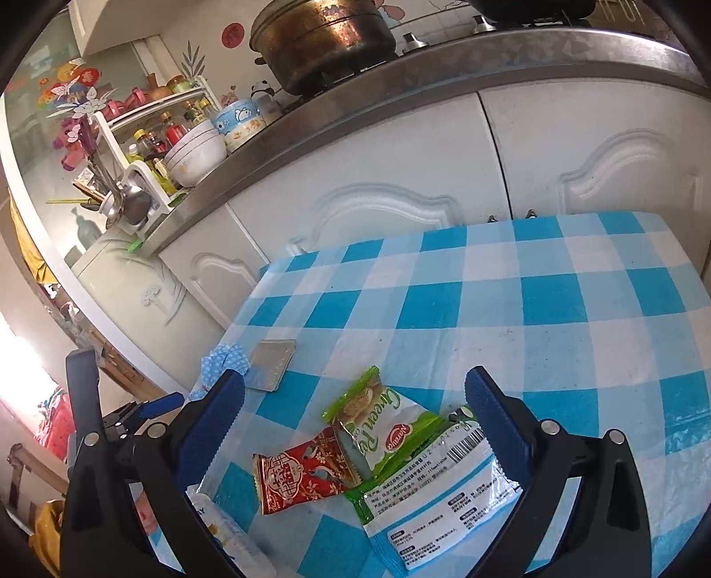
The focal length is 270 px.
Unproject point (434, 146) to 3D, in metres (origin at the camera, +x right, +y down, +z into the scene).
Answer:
(0.085, -0.165, 0.265)

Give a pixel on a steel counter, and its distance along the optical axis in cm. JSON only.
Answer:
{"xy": [444, 89], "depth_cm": 20.4}

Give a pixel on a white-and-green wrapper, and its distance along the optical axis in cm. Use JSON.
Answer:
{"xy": [444, 484], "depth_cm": 11.9}

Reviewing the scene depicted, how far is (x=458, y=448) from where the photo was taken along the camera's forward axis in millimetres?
128

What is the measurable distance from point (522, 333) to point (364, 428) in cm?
13.6

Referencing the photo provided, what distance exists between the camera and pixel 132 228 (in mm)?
503

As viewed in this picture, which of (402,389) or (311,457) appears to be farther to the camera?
(402,389)

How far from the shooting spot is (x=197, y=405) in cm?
7.8

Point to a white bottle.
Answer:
(226, 529)

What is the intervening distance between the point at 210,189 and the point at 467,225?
1.274ft

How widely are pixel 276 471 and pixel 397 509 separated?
3.65 inches

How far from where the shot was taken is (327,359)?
25.5cm

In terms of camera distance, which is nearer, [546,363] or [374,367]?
[546,363]

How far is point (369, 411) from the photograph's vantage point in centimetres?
17.0

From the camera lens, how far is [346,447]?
0.18 m

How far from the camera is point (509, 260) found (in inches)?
9.41

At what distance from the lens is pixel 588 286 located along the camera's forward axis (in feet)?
0.56

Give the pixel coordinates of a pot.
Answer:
(324, 40)

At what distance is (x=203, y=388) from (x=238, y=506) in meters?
0.18

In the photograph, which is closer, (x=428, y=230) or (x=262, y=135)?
(x=262, y=135)

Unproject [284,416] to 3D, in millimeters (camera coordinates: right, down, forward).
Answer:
(-66, 110, 224)
